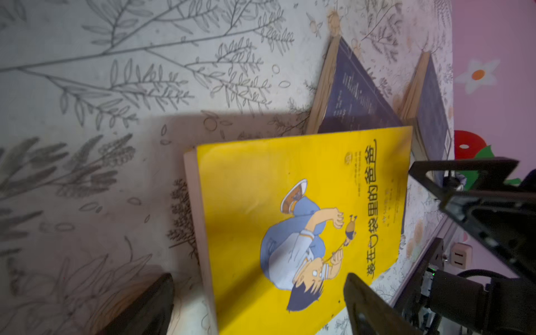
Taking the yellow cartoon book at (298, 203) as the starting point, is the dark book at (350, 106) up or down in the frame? up
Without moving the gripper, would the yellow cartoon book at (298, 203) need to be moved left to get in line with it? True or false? true
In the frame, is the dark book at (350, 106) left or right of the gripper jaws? right
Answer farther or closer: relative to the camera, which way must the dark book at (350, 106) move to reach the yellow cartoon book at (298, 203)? closer
